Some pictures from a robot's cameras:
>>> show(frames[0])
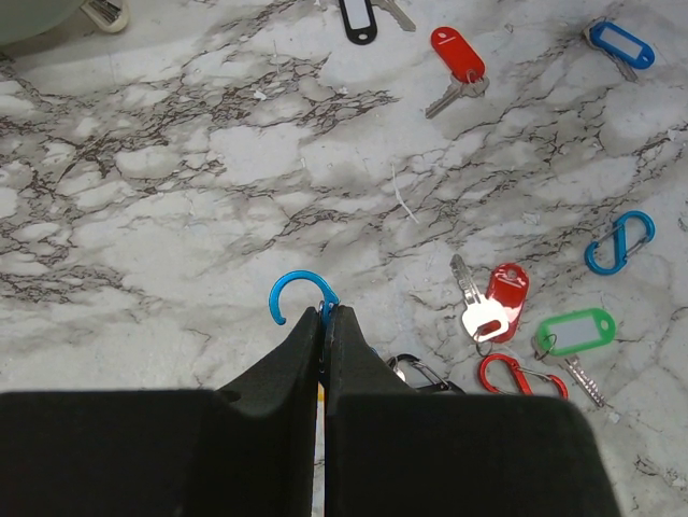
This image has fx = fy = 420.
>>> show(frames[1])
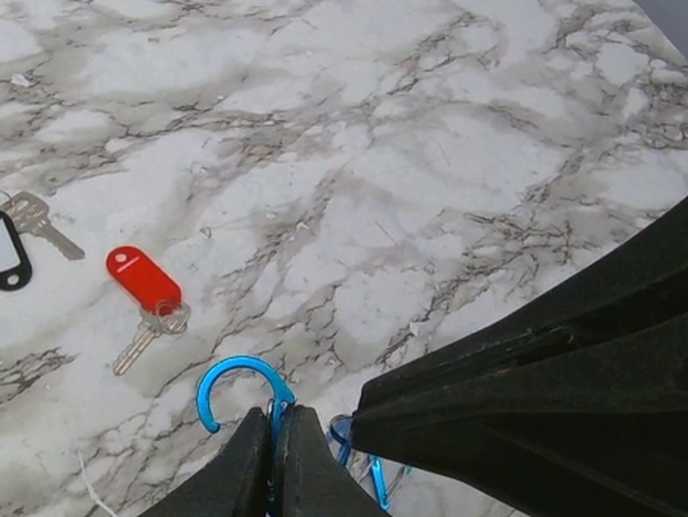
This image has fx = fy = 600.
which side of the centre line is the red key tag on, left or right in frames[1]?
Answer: left
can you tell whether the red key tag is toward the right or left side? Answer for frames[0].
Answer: right
